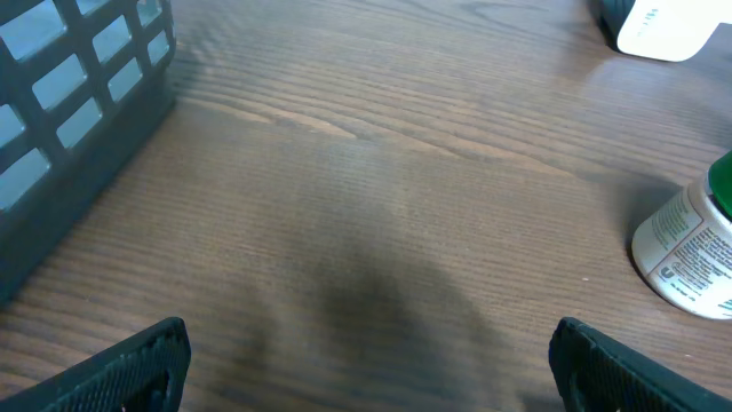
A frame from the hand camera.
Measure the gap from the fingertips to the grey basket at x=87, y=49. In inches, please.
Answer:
That's about 6.7 in.
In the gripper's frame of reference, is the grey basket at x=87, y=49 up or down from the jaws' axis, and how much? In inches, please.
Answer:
Shift 2.5 in up.
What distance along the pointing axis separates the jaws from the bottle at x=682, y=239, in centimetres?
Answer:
Approx. 9.4 cm.
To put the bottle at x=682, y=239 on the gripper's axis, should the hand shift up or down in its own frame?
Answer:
Move down.
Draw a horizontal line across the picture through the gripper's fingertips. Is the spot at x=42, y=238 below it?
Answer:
No.
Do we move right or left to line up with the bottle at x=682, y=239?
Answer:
Easy: right.
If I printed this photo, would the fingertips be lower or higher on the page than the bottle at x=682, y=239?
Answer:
The fingertips are lower in the photo.
